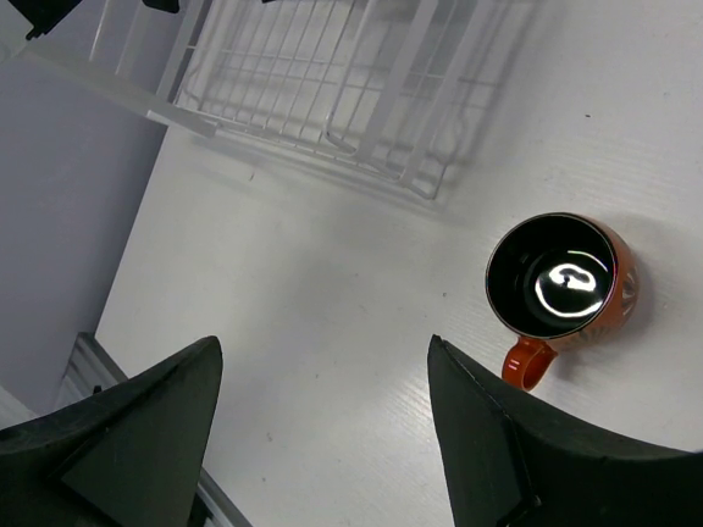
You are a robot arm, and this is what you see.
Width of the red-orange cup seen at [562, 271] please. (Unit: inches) About 3.1 in
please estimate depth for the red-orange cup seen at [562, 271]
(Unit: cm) About 30.2 cm
